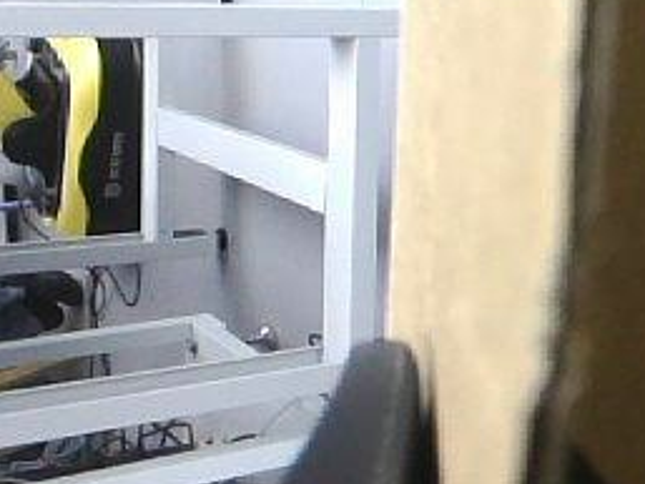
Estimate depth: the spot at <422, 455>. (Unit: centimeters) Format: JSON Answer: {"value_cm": 10.1}
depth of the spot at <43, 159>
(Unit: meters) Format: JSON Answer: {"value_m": 3.327}
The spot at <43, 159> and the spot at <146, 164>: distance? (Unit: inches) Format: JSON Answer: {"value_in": 17.5}
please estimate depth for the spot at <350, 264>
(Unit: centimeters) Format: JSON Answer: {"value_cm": 200.8}
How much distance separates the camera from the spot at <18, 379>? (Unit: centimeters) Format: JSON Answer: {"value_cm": 281.3}
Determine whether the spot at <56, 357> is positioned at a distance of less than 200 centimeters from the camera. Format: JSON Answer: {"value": false}
